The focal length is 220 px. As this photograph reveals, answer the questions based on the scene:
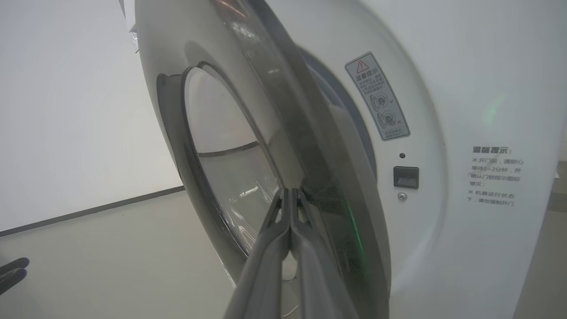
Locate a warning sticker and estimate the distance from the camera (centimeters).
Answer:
[378, 95], 19.8 centimeters

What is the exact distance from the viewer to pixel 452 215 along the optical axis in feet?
0.619

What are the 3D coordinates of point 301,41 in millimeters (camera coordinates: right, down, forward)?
(20, -136, 217)

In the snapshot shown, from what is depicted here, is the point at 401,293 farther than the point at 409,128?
Yes

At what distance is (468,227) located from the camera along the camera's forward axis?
17.9 centimetres

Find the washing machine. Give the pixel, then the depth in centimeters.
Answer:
[443, 89], 15.3 centimeters

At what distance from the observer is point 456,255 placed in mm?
195

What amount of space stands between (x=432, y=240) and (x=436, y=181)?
2.57 inches

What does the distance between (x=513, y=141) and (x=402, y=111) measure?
3.11 inches

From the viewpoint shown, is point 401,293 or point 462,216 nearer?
point 462,216

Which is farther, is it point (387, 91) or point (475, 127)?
point (387, 91)

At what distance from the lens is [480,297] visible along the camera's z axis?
19.3cm

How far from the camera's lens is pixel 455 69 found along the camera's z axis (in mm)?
143

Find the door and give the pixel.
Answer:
[212, 146]

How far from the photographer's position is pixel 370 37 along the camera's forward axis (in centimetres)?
18.1

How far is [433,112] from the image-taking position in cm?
17.2

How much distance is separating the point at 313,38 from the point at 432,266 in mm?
262

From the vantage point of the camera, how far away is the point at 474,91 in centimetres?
14.1

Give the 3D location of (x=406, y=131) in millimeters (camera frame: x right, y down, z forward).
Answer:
(114, -41, 195)
